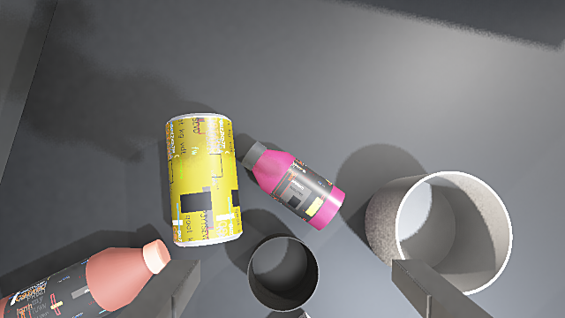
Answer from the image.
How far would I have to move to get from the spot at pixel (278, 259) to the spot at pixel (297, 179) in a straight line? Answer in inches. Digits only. 4
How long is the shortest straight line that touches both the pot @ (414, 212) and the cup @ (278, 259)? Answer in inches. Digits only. 3
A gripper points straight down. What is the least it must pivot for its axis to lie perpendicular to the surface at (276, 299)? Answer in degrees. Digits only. 87
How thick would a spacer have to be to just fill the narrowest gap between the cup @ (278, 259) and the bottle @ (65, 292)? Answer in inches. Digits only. 3
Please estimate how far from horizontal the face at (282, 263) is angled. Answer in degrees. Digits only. 0
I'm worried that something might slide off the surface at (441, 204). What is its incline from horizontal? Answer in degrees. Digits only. 0
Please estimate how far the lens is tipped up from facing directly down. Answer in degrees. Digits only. 8
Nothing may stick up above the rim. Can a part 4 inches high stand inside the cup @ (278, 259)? No
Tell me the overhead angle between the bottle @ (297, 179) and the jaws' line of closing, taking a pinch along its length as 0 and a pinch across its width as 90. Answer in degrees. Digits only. 35
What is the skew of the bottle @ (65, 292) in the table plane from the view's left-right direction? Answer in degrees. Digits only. 26
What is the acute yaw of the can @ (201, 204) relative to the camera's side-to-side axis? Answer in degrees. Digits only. 83
